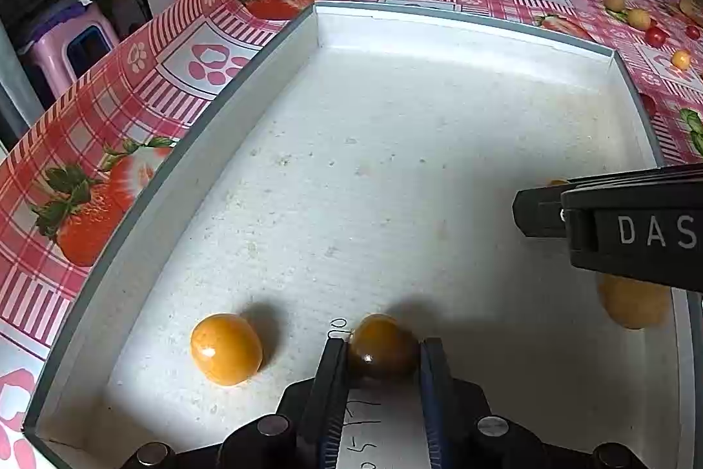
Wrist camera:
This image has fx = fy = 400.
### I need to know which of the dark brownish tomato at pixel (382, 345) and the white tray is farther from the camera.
the white tray

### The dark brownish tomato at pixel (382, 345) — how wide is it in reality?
about 0.8 inches

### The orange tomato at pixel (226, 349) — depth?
about 4.4 inches

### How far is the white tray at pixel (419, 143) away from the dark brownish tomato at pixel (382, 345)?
about 4.4 inches

